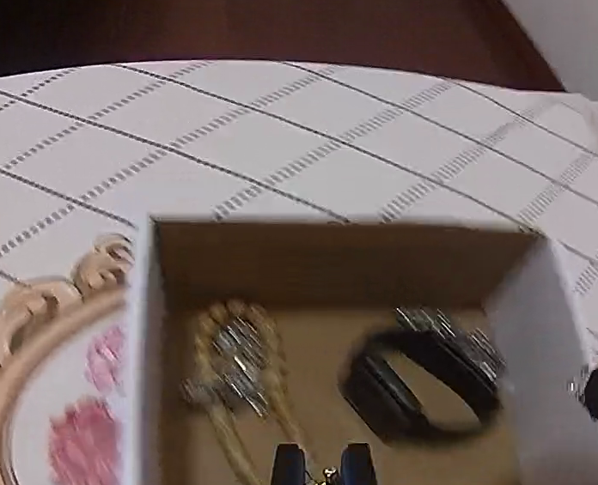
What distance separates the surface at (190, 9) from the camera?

117.1 cm

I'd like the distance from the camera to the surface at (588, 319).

28.6 cm

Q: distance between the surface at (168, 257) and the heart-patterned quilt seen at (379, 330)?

I can't answer that: there isn't a heart-patterned quilt in the photo.

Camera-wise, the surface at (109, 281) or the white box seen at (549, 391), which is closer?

the white box seen at (549, 391)

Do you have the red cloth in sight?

no

